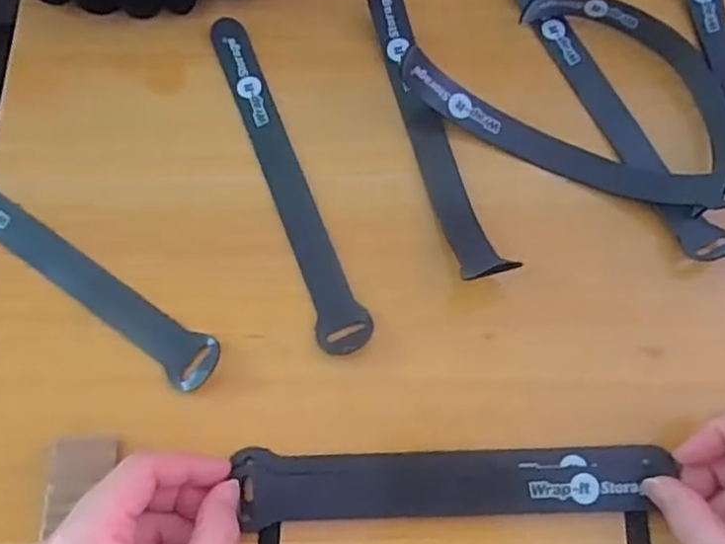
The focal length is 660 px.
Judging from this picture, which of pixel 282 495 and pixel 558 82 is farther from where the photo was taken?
pixel 558 82

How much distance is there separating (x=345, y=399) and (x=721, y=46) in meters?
0.29

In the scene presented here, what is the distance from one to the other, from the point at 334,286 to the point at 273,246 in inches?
1.56

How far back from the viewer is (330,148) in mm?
360

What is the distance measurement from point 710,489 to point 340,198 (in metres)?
0.22

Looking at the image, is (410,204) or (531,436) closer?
(531,436)

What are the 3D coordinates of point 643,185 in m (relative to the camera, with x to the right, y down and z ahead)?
(0.144, -0.044, 0.333)

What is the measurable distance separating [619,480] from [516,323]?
0.08m

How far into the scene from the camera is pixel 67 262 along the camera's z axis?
0.34 meters

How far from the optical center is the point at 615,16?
1.222ft

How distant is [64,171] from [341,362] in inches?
7.59

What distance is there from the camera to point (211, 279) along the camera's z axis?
33.8 centimetres

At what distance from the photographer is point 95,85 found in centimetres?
39.5

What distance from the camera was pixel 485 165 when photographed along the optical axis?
34.9 cm

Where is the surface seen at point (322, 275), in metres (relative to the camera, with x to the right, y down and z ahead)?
(-0.020, 0.002, 0.331)

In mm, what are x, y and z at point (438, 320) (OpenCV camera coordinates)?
(37, 23, 319)

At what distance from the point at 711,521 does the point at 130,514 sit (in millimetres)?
227

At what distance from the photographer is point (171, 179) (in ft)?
1.23

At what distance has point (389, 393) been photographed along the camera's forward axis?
310mm

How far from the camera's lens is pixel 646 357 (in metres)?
0.32

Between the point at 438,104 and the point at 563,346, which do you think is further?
the point at 438,104
